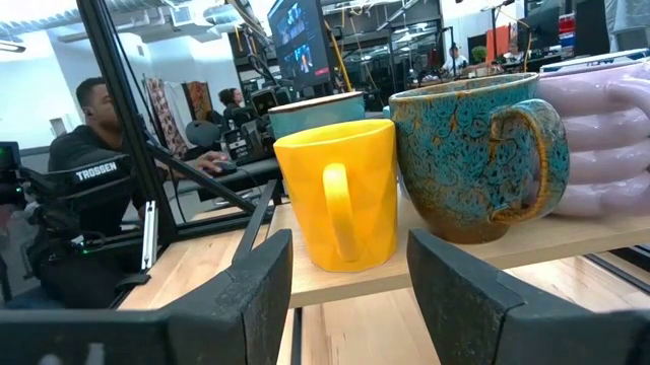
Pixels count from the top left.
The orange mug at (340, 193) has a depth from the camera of 0.18 metres.
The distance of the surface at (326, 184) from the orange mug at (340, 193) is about 0.01 metres.
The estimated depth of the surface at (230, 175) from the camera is 1.01 metres.
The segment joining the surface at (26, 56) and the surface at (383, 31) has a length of 4.60 metres.
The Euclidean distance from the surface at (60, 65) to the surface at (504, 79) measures 5.35 metres.
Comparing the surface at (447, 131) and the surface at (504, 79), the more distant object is the surface at (504, 79).
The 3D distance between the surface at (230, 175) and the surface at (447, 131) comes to 0.88 metres.
